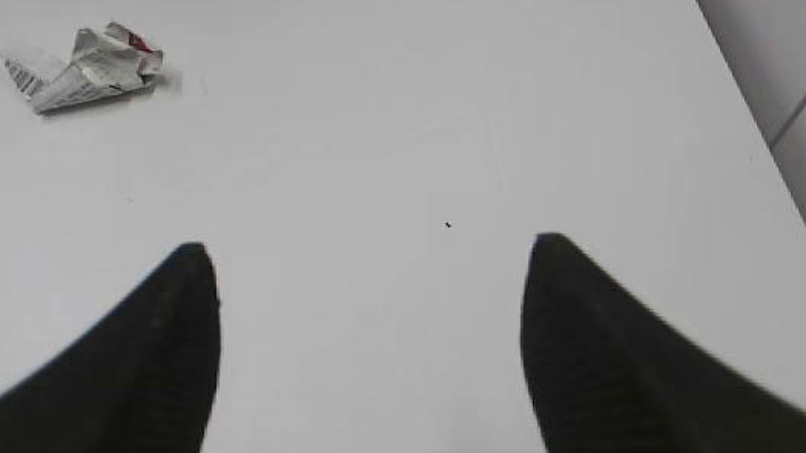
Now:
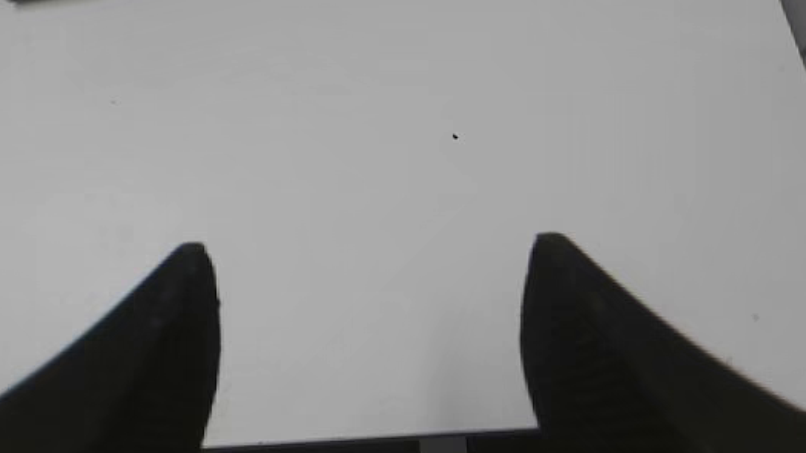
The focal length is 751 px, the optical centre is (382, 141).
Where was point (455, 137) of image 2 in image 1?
[450, 226]
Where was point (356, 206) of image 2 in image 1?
[358, 292]
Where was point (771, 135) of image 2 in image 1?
[746, 220]
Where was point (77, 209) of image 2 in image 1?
[93, 300]
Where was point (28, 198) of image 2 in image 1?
[47, 291]
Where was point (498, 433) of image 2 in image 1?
out of view
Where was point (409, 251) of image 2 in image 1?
[409, 333]
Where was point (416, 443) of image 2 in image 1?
out of view
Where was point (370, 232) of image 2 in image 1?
[372, 316]
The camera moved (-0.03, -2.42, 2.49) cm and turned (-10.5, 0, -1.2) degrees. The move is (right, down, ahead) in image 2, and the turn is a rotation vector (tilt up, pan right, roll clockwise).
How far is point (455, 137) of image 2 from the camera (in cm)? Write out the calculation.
In image 1: (450, 226)
Lens distortion: small
Corrected for the turn = (450, 226) rotated by (10.5, 0, 1.2) degrees = (449, 89)
Disparity in y = 89 - 137 = -48 px
Pixels from centre = 89 - 141 = -52 px
Depth = (focal length * move down - pixels from centre * move ahead) / disparity = (751 * (-2.42) - (-52) * 2.49) / (-48) = (-1817.42 - (-129.48)) / (-48) = -1687.94 / (-48) = 35.2 cm
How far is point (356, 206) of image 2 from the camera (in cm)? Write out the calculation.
In image 1: (358, 292)
Lens distortion: small
Corrected for the turn = (358, 292) rotated by (10.5, 0, 1.2) degrees = (357, 152)
Disparity in y = 152 - 206 = -54 px
Pixels from centre = 152 - 141 = 11 px
Depth = (focal length * move down - pixels from centre * move ahead) / disparity = (751 * (-2.42) - 11 * 2.49) / (-54) = (-1817.42 - 27.39) / (-54) = -1844.81 / (-54) = 34.2 cm
